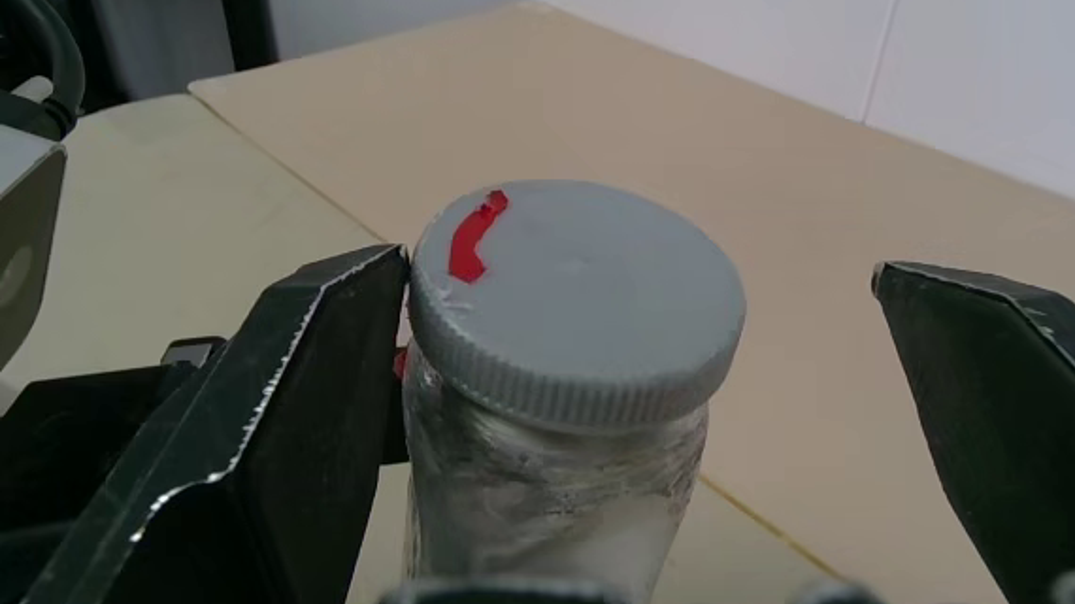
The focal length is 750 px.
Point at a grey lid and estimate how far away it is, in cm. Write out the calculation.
Pixel: (600, 318)
Edges: (415, 258), (731, 353)
Size in the image = √((731 − 415)² + (353 − 258)²) = 330 px
Real size ≈ 3.8 cm
Depth = focal length × real size ÷ size in the image = 750 × 3.8 ÷ 330 = 8.6 cm
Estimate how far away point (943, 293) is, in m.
0.084
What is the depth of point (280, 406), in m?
0.062
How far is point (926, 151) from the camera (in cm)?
57.5
